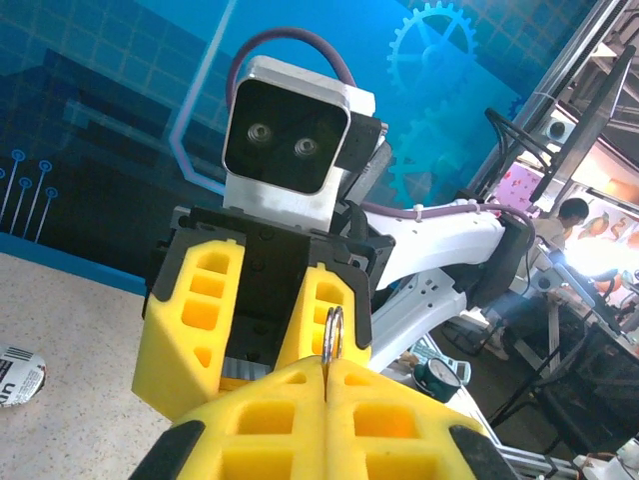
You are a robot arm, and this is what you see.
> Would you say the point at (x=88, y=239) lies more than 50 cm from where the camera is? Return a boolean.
true
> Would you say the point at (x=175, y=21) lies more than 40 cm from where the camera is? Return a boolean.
true
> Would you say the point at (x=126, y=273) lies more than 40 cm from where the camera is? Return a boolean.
true
